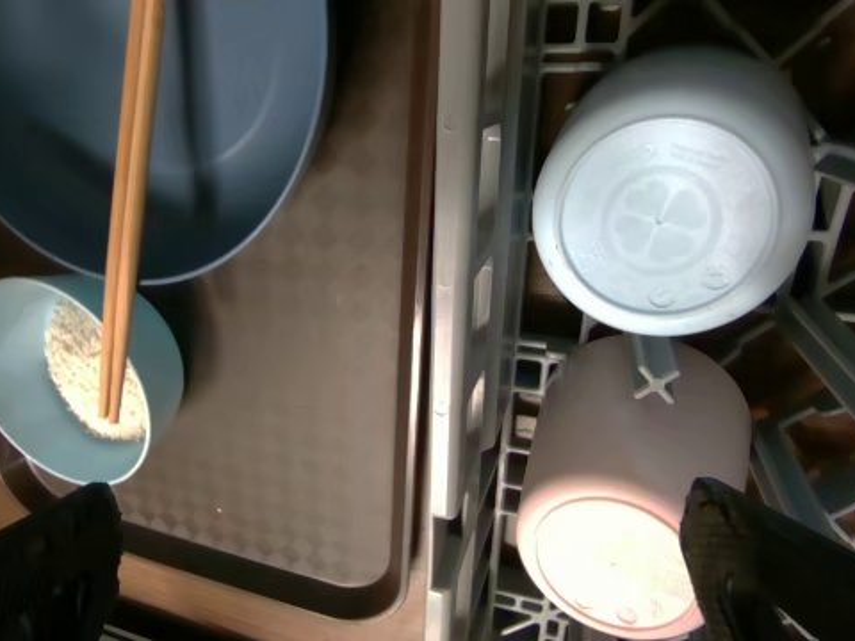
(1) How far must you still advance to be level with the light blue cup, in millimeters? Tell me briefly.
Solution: About 202 mm.
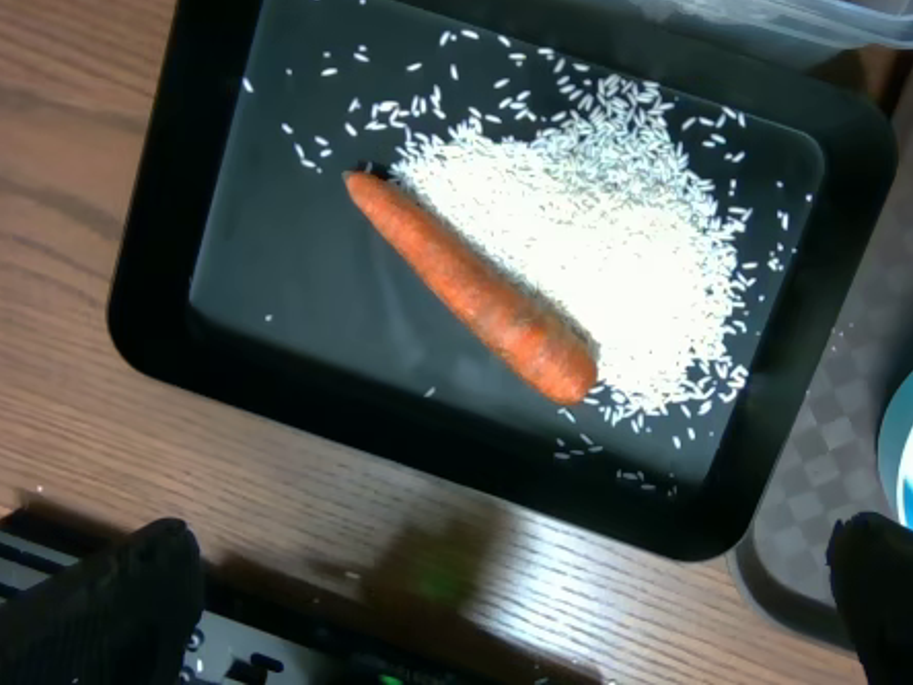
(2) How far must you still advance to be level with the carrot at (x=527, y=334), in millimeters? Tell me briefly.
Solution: About 164 mm.
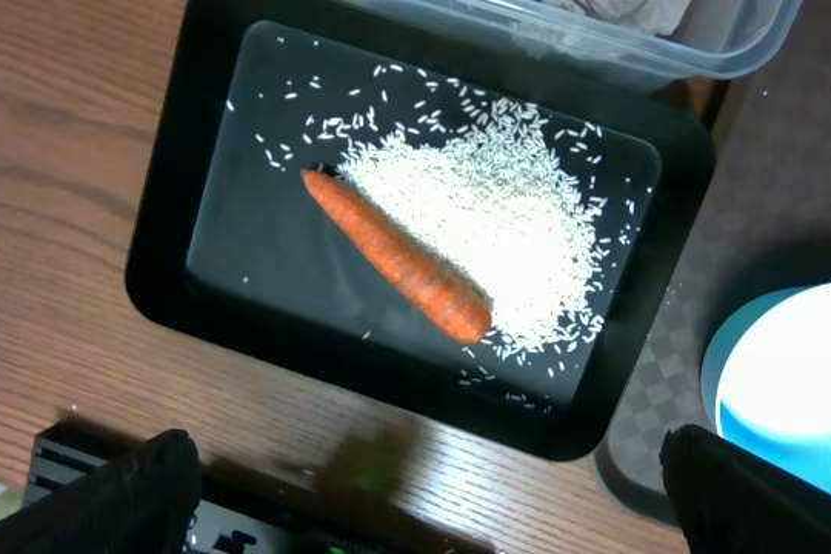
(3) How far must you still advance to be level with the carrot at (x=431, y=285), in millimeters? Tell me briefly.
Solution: About 166 mm.
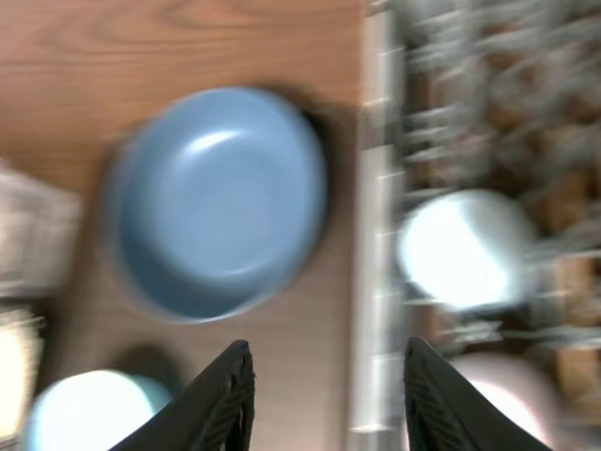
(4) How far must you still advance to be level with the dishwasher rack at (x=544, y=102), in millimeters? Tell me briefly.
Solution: About 241 mm.
